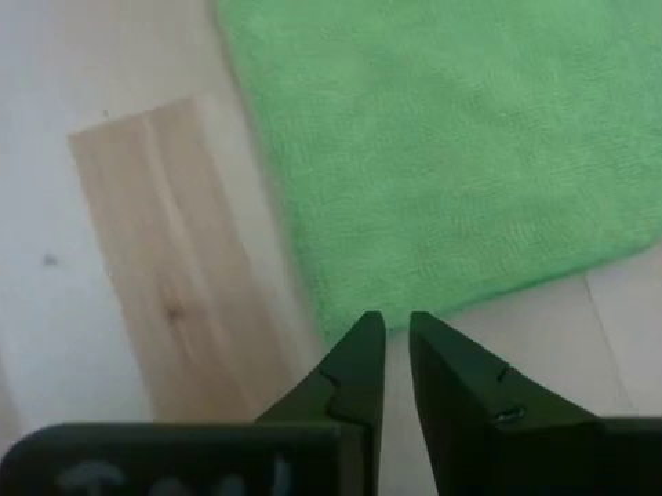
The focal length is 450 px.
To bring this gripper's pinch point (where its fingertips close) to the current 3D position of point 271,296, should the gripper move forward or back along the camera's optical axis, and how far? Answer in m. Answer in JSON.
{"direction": "forward", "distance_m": 0.023}

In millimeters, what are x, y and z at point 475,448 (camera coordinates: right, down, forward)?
(21, 30, 65)

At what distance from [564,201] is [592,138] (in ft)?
0.074

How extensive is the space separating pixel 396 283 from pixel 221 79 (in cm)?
8.0

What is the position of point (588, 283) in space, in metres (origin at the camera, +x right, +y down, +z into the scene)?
(0.078, 0.011, 0.132)

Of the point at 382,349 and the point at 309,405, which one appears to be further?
the point at 382,349

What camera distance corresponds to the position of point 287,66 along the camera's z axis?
135 mm

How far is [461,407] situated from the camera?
0.071 m

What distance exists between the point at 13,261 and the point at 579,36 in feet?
0.600

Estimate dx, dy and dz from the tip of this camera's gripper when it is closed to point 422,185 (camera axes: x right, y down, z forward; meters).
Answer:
(0.012, -0.038, 0.025)

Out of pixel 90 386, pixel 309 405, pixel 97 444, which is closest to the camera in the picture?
pixel 97 444

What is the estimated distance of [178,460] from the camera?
3.6 centimetres

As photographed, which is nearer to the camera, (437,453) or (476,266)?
(437,453)

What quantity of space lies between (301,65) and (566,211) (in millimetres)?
91

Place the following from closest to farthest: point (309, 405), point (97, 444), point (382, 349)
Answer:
1. point (97, 444)
2. point (309, 405)
3. point (382, 349)

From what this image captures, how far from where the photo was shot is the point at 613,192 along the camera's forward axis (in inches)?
5.14

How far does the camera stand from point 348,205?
0.133 m

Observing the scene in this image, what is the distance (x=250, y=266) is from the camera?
0.132 metres

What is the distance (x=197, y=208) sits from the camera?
132 mm

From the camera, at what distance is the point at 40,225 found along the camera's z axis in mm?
132

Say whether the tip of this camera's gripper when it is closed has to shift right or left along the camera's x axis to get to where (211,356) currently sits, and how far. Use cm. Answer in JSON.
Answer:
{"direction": "left", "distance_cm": 5.0}

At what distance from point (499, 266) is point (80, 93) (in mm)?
133

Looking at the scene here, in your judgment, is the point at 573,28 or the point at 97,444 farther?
the point at 573,28

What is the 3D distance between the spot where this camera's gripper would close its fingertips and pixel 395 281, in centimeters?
2.4

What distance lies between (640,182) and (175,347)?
146 millimetres

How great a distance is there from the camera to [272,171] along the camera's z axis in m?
0.133

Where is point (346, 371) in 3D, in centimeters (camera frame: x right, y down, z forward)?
(0.3, 2.0, 7.3)
